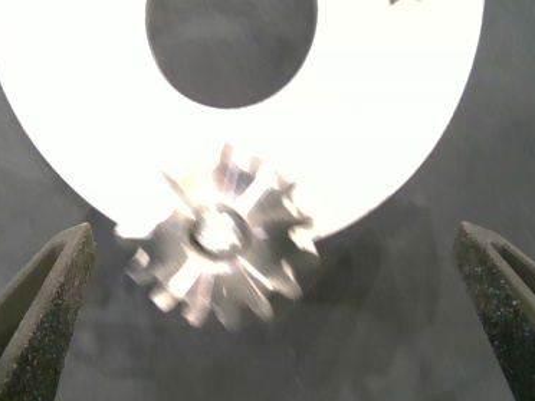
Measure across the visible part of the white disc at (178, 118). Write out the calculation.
True size ~ 12.7 cm
Edge pixels: (19, 118), (449, 118)
Size in pixels = 449 - 19 = 430 px
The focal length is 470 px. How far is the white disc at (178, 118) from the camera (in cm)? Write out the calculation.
Distance = focal length * true size / size in pixels = 470 * 12.7 / 430 = 13.9 cm
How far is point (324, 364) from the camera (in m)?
0.172
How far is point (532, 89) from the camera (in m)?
0.141
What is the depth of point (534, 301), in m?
0.093
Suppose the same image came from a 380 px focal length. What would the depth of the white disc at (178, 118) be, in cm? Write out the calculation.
Distance = focal length * true size / size in pixels = 380 * 12.7 / 430 = 11.2 cm
